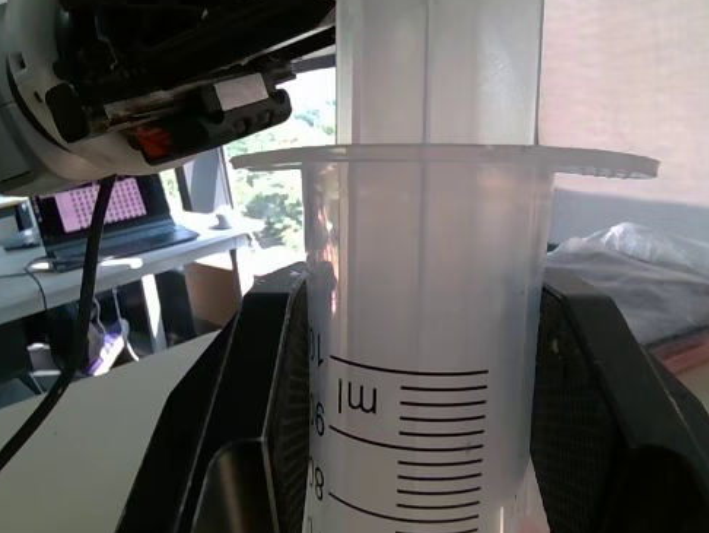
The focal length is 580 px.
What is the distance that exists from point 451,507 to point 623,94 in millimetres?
880

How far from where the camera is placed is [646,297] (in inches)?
20.23

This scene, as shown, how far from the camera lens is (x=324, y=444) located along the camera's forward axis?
88mm

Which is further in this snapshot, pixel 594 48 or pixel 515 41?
pixel 594 48

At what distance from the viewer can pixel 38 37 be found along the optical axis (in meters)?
0.162

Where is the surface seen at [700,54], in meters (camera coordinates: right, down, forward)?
(0.444, -0.271, 0.728)

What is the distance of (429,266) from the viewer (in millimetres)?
77

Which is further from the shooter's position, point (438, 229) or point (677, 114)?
point (677, 114)

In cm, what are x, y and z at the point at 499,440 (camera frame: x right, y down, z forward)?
(2.1, 2.5, 8.3)

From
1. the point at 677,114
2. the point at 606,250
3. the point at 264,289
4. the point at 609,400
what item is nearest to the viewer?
the point at 609,400

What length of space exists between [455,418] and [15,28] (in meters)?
0.168

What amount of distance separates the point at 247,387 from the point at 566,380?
0.041m

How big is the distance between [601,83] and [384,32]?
0.885m

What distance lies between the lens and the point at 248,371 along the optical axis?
6.8 centimetres

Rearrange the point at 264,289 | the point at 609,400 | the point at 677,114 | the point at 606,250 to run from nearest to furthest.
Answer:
the point at 609,400 < the point at 264,289 < the point at 606,250 < the point at 677,114

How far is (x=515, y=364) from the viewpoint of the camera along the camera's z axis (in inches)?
3.23

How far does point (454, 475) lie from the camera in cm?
8.2

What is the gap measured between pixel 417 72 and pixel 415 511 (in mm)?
62

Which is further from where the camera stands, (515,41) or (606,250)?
(606,250)

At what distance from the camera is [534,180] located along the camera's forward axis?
7.7 centimetres

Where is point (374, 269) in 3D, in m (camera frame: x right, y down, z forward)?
(0.003, 0.000, 0.079)

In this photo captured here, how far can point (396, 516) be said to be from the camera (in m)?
0.085
